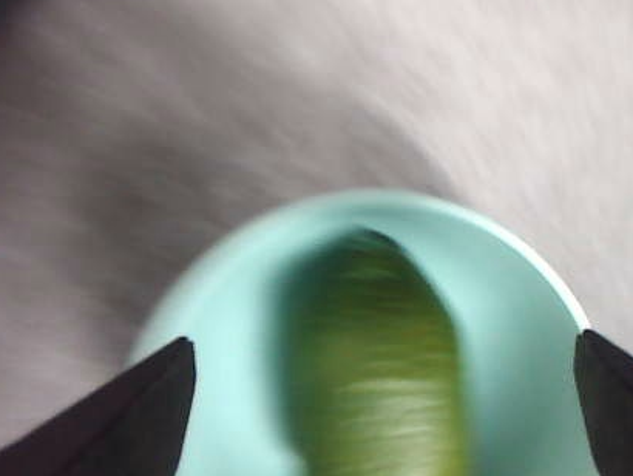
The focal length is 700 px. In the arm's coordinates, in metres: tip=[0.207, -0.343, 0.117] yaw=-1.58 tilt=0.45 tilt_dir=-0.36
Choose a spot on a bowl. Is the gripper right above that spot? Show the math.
Bowl: pixel (531, 354)
Spot straight below the gripper: (355, 313)
Gap right in the picture ≈ 0.052 m
Gap up in the picture ≈ -0.015 m
Picture right, in the arm's axes = (cos(yaw), sin(yaw)) = (cos(-1.58), sin(-1.58)) = (-0.009, -1.000)
Picture up, in the arm's axes = (-sin(yaw), cos(yaw)) = (1.000, -0.009)
Move = gap right * picture right + gap up * picture up = 0.052 * (-0.009, -1.000) + (-0.015) * (1.000, -0.009) = (-0.015, -0.052) m
Goal = tip + move = (0.207, -0.343) + (-0.015, -0.052) = (0.192, -0.395) m
Length of the move = sqrt((-0.015)^2 + (-0.052)^2) = 0.054 m
Lined up (within 0.02 m)? 0.054 >= 0.02, so no
